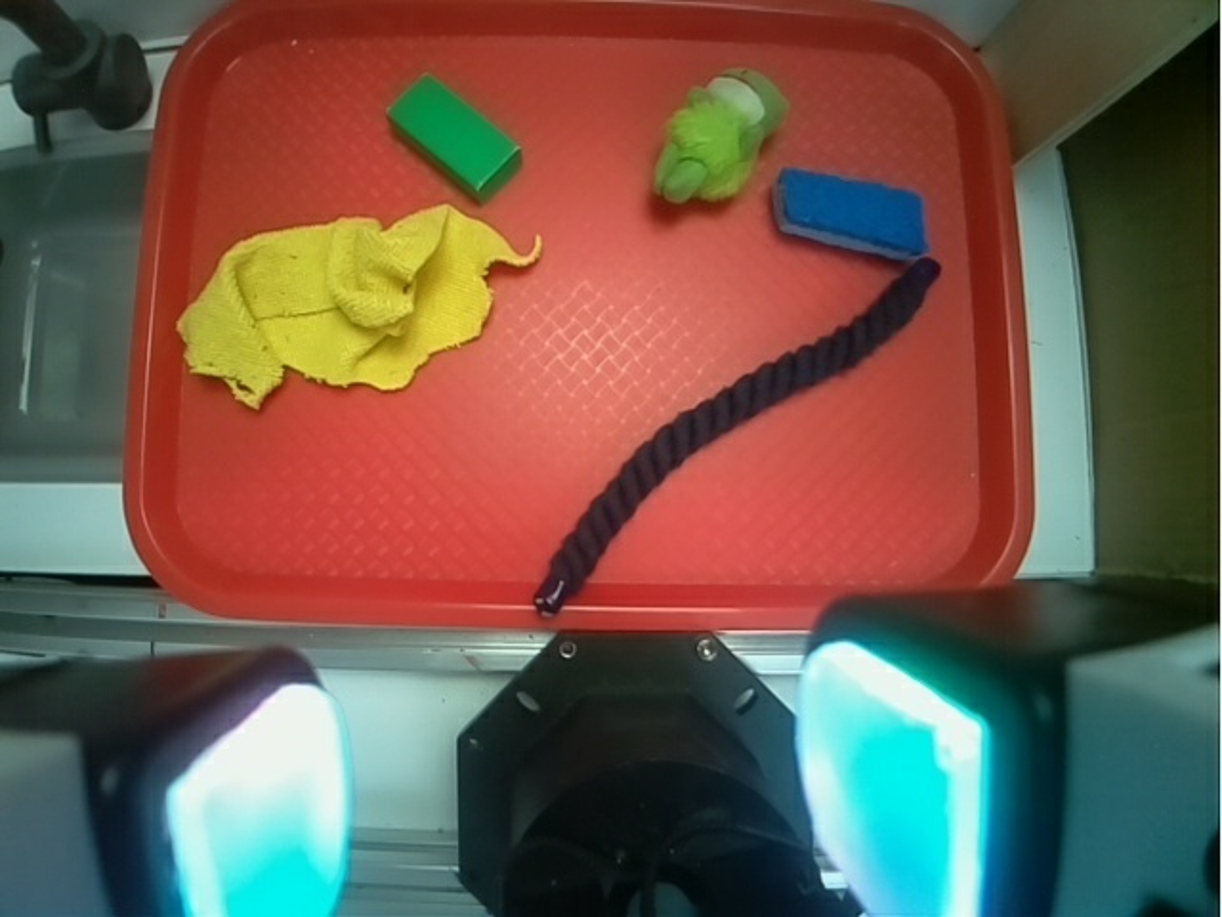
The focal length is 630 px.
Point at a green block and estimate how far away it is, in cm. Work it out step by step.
Location: (457, 136)
Opposite edges: (403, 94), (507, 181)
Apparent span = √((507 − 403)² + (181 − 94)²) = 136 px
Actual span ≈ 6.3 cm
Depth = focal length × actual span ÷ apparent span = 630 × 6.3 ÷ 136 = 29.2 cm
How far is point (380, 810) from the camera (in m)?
0.27
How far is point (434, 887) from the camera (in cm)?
26.9
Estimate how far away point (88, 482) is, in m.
0.28
